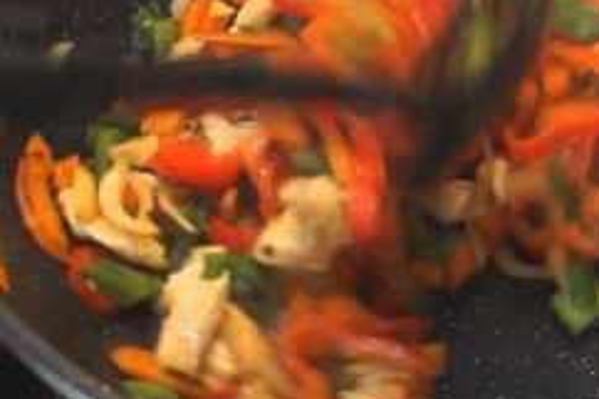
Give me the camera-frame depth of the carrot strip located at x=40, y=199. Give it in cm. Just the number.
58.2
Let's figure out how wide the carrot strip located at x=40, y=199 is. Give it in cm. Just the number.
0.9
